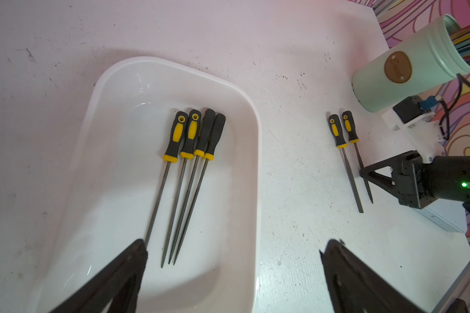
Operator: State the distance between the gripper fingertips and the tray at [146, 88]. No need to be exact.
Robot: About 194 mm.
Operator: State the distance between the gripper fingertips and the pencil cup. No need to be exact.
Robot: About 439 mm.
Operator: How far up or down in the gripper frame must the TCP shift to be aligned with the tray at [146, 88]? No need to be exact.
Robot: Up: 49 mm.
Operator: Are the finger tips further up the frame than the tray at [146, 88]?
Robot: No.
